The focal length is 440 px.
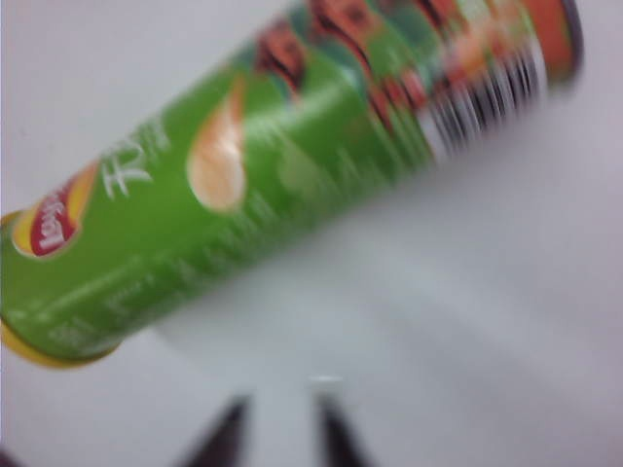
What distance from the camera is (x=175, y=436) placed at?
0.235 m

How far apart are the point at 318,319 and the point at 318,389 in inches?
1.37

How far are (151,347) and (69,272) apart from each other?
0.104m

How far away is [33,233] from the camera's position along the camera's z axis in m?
0.145

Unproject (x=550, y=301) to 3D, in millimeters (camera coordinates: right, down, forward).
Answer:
(96, 29, 184)

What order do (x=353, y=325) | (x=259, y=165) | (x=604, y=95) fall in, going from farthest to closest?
(x=353, y=325), (x=604, y=95), (x=259, y=165)

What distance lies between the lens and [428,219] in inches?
7.45

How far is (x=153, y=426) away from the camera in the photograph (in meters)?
0.237

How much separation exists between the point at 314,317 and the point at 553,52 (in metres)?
0.141

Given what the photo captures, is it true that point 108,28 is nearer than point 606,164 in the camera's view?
No

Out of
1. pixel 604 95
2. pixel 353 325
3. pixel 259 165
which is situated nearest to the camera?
pixel 259 165

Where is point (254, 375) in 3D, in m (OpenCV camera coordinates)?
(-0.031, 0.071, 0.219)

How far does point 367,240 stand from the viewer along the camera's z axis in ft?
0.646

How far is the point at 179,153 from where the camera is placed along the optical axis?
12.6cm

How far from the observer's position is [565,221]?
178 millimetres

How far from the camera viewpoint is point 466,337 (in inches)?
7.63

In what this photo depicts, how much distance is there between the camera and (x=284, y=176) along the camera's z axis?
0.400 ft

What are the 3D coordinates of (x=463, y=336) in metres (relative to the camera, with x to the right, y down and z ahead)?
(0.064, 0.045, 0.194)

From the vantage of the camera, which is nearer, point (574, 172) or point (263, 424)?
point (574, 172)

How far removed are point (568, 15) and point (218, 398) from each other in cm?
21.3

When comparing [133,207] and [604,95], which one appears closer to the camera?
[133,207]

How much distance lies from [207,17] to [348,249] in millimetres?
120

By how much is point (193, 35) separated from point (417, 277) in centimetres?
14.7
